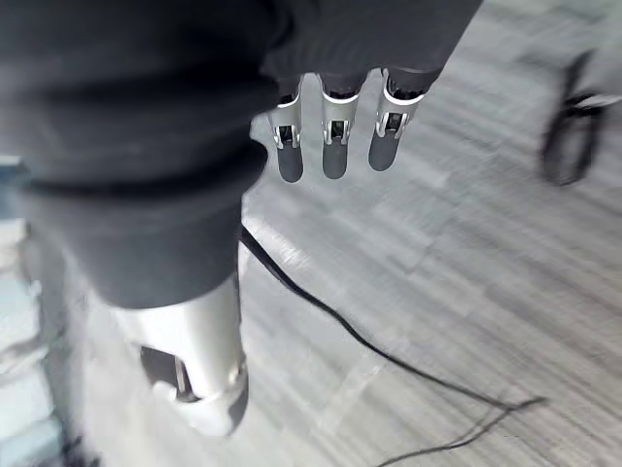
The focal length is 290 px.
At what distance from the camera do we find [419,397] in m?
0.700

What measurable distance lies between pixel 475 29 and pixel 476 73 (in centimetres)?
7.2

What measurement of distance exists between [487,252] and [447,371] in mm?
278

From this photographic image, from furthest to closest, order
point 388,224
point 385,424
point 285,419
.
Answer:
point 285,419
point 385,424
point 388,224

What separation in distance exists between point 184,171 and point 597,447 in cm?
82.5

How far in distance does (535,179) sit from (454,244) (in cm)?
16.8

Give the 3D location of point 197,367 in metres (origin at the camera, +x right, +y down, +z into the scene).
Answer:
(-0.025, 0.030, 0.072)

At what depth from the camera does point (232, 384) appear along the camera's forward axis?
83 mm

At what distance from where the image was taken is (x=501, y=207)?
1.750ft

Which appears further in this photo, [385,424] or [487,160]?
[385,424]

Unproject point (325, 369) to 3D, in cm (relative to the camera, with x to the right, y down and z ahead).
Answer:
(6.7, 35.6, 85.0)

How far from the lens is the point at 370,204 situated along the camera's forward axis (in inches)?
26.41

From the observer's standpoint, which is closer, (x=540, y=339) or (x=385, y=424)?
(x=540, y=339)

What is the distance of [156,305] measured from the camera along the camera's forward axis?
0.191 feet

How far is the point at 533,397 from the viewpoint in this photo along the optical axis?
56.4 centimetres

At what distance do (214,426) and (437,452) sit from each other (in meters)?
0.831

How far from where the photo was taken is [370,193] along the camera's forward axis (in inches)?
26.19

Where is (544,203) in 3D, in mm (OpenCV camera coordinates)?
(411, -70, 499)

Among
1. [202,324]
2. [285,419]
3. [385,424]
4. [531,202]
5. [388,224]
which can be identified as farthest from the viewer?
[285,419]

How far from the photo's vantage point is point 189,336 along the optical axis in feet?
0.209

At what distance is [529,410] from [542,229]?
356mm

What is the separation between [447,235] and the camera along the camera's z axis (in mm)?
591

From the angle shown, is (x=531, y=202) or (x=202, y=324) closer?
(x=202, y=324)
